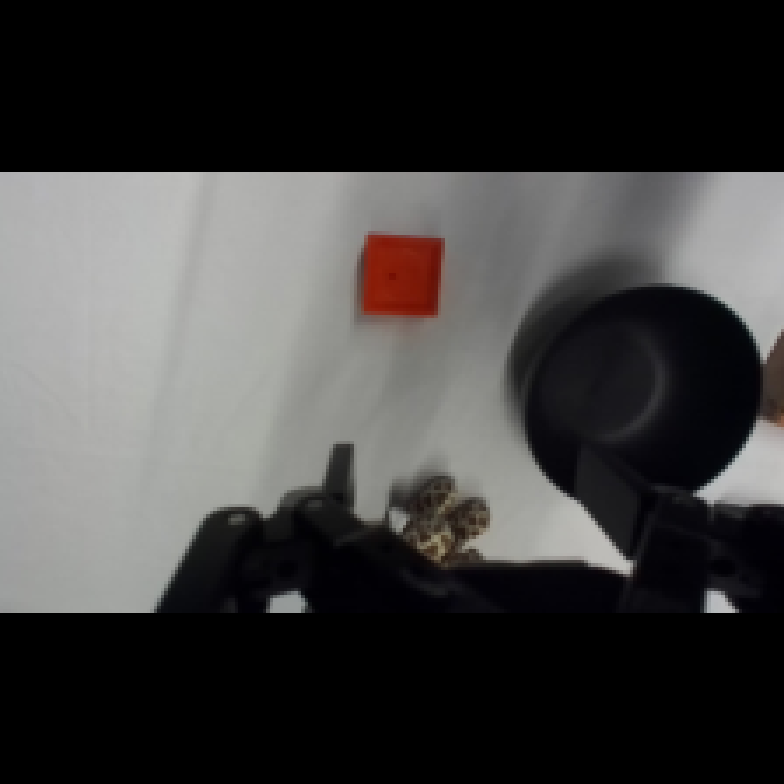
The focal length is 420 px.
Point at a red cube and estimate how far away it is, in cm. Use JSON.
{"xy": [400, 274], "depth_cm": 30.5}
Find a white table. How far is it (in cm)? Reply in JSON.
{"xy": [159, 351], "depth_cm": 36.7}
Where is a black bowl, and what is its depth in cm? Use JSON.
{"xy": [642, 386], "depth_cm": 37.1}
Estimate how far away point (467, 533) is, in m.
0.38
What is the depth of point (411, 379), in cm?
37.4
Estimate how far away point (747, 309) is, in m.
0.36
